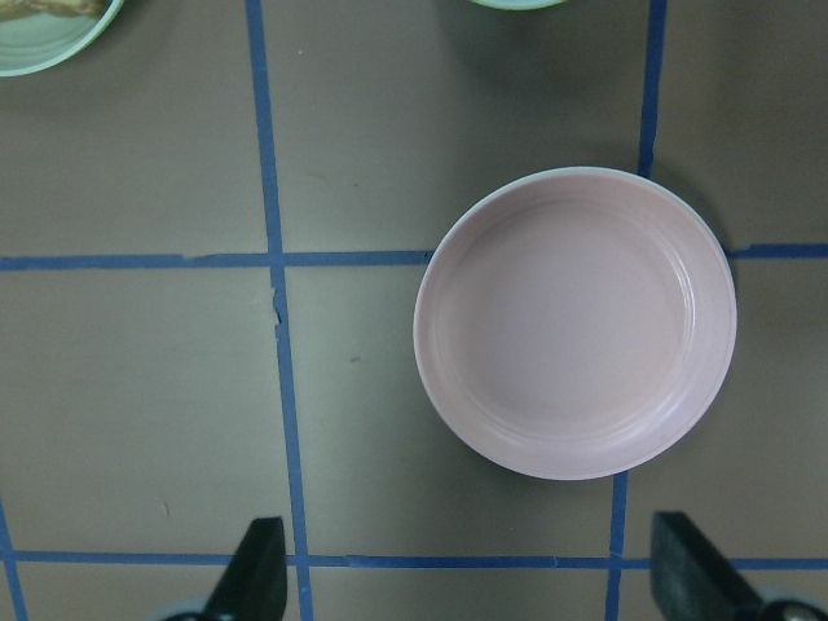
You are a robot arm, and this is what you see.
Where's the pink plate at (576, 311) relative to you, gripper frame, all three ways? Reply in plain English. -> To get to the pink plate at (576, 311): 9.0 centimeters to the right, 3.2 centimeters up and 24.0 centimeters forward.
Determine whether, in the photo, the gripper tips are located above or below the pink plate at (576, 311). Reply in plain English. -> The gripper tips appear below the pink plate at (576, 311) in the photo.
